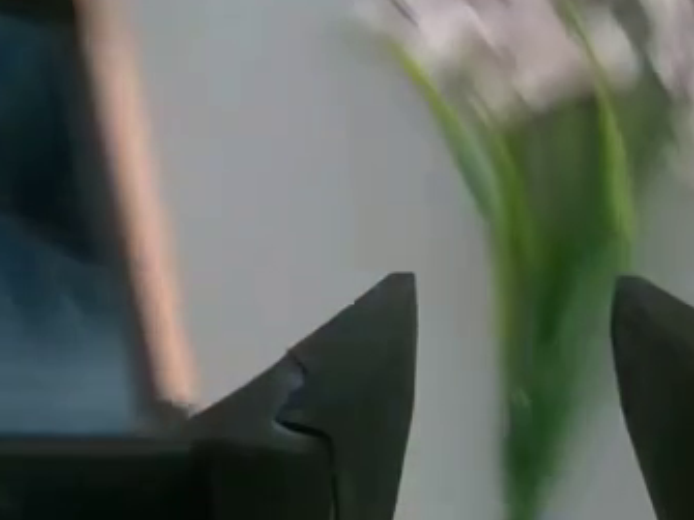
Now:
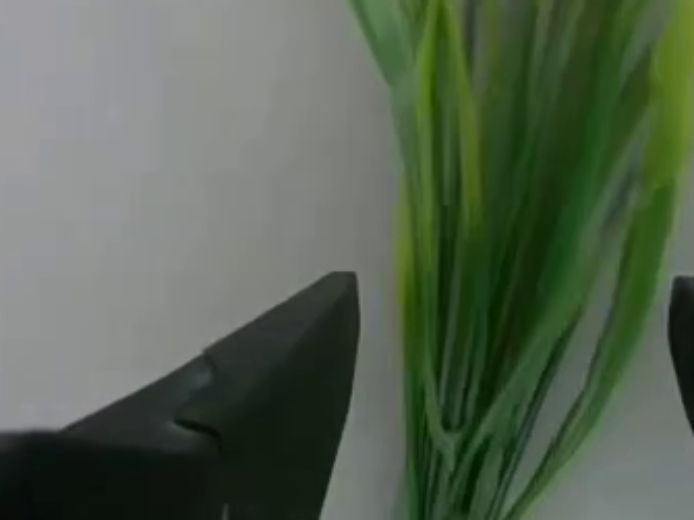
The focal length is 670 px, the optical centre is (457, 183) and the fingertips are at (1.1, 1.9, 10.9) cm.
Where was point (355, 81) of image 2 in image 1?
[466, 217]
